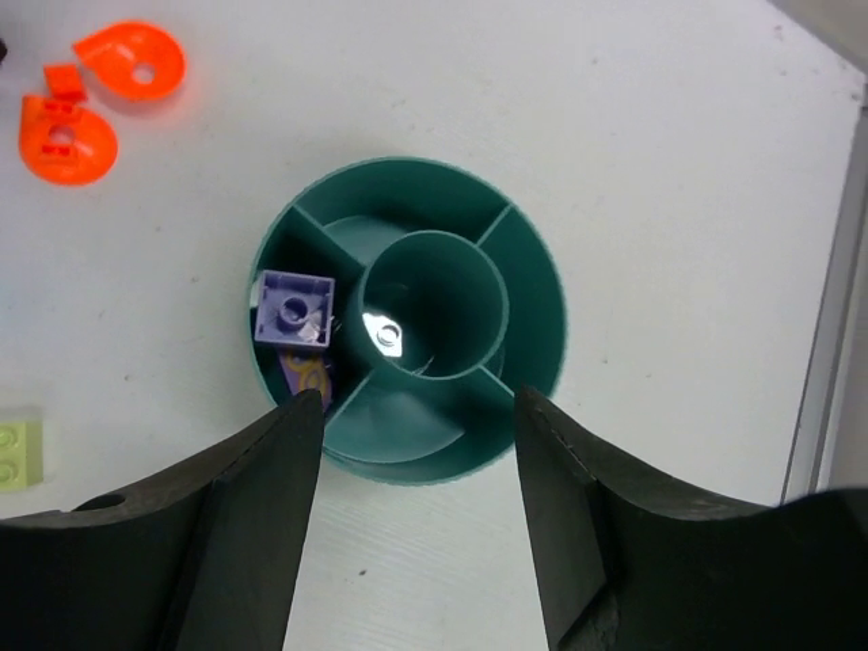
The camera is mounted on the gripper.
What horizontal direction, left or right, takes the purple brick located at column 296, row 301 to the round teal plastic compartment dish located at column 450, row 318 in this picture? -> Right.
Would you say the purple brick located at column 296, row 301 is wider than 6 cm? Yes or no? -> No.
